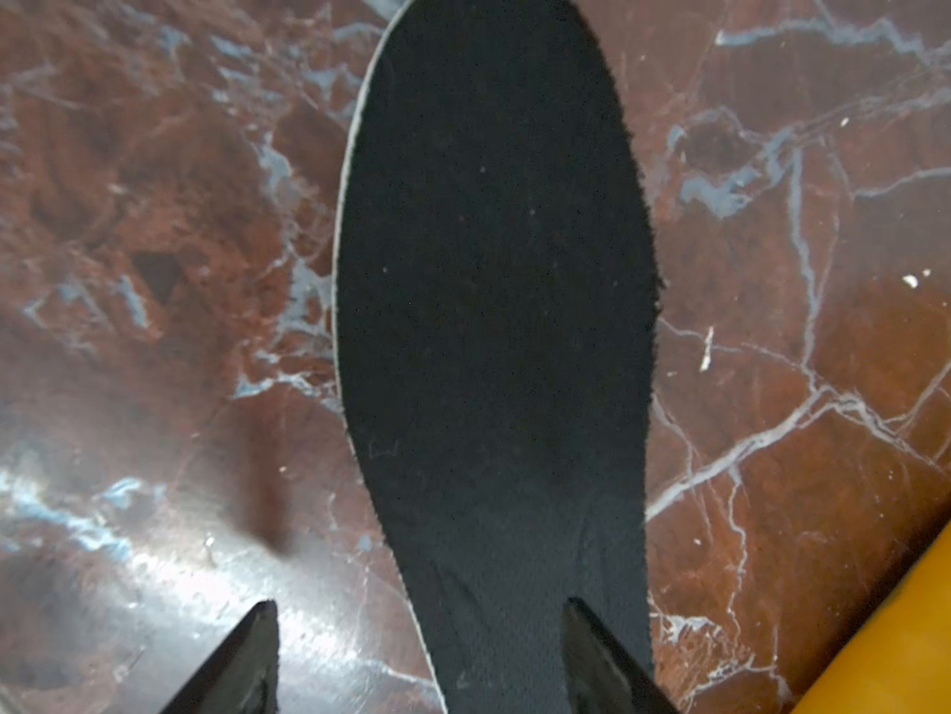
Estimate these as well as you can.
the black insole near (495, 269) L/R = right
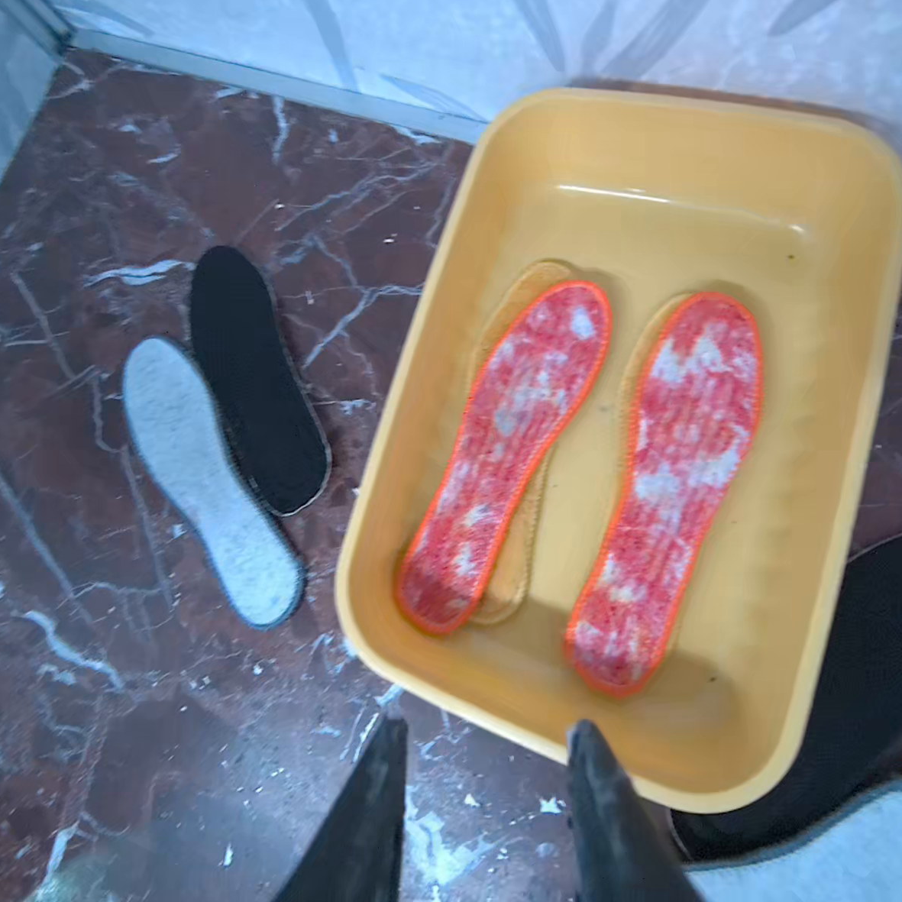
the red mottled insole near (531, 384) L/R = right
